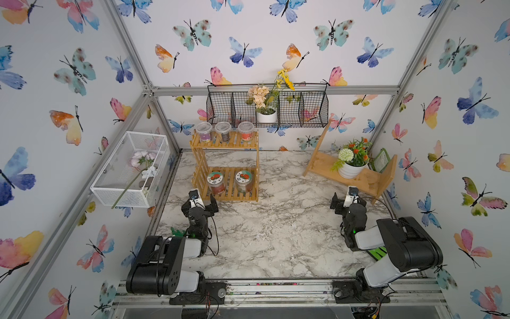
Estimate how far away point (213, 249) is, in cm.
86.5
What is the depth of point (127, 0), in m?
0.717
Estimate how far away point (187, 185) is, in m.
1.070
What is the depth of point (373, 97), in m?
1.010
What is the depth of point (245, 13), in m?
0.747
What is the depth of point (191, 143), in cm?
87.2
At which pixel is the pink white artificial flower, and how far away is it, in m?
(141, 160), 0.755 m
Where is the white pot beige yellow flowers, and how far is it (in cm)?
(264, 97), 83.7 cm
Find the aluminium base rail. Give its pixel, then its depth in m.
(424, 297), 0.747 m
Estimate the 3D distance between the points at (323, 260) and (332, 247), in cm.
7.3
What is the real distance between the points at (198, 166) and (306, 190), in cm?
56.1
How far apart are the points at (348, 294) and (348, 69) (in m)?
0.931
